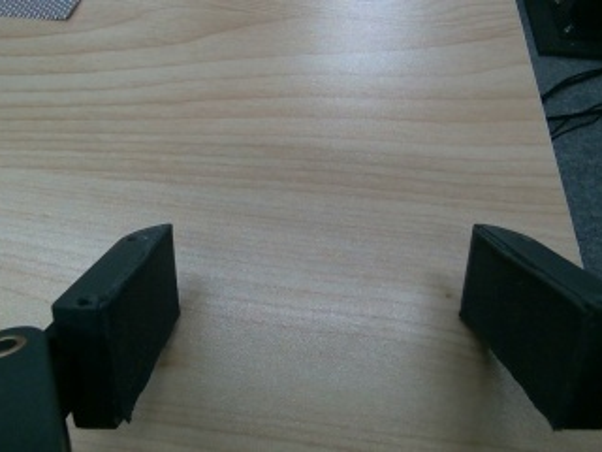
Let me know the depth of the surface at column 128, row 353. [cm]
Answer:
Approx. 7 centimeters.
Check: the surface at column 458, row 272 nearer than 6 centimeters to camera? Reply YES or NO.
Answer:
NO.
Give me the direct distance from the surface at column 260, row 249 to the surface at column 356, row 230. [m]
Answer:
Approx. 0.03 meters.
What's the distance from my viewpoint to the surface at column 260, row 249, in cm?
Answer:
Approx. 11 centimeters.
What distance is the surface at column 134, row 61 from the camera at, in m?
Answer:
Approx. 0.15 meters.
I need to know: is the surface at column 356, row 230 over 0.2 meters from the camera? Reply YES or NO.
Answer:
NO.
